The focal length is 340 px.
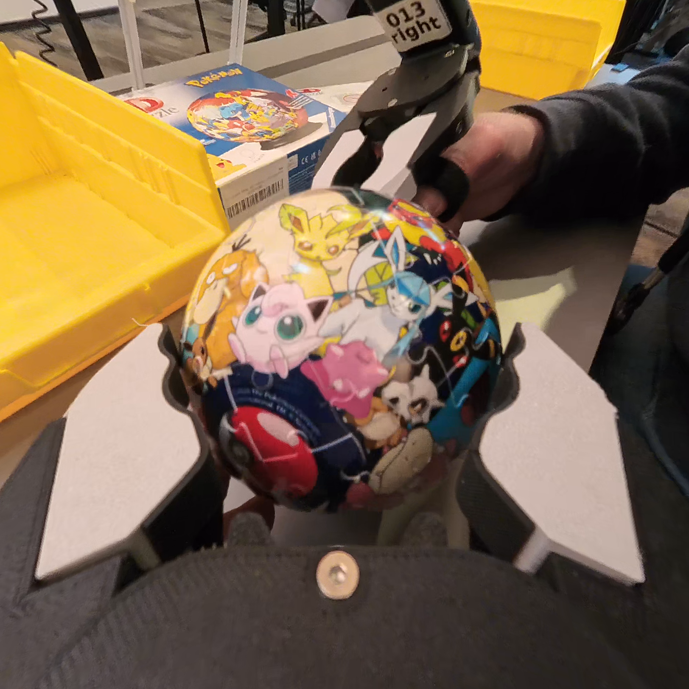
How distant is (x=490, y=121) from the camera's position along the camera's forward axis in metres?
0.232

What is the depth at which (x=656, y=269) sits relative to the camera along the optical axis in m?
0.274

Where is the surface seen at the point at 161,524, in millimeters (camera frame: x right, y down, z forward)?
(-33, 32, 61)

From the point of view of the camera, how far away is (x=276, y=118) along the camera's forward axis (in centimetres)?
34.2

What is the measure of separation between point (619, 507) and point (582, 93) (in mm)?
361

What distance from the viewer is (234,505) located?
0.178 meters

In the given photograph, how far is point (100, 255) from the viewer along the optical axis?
280 mm

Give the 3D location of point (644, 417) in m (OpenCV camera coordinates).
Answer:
(0.237, 0.057, 0.276)

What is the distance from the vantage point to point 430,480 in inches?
4.32

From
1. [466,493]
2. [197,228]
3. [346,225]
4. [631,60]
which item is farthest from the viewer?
[631,60]

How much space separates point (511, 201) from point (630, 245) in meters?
0.140

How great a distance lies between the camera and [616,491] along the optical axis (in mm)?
65

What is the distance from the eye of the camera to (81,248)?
28.3 centimetres

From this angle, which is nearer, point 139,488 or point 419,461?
point 139,488

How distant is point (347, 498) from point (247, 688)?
0.205 feet

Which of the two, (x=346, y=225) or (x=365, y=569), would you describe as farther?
(x=346, y=225)

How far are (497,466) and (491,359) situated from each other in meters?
0.047

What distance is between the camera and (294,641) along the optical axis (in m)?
0.043

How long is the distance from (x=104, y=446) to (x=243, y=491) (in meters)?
0.123

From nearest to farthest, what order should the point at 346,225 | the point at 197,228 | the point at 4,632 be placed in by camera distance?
the point at 4,632 → the point at 346,225 → the point at 197,228

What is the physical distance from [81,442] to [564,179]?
0.362 m

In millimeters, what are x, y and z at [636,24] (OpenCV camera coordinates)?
(1621, -1786, 1891)
